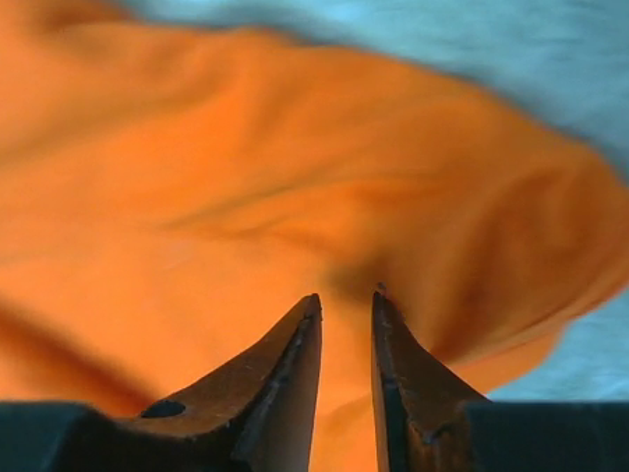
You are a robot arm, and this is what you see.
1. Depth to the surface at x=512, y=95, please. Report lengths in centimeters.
I'd estimate 12.4 cm.
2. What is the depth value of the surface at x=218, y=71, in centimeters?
13.1 cm, roughly.
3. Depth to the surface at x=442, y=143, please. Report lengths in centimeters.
Roughly 13.3 cm from the viewpoint.
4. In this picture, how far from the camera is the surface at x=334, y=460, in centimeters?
I'd say 21.3 cm.
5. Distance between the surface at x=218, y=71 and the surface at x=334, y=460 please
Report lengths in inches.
Looks like 6.0 in.
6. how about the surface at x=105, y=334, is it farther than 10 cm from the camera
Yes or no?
Yes
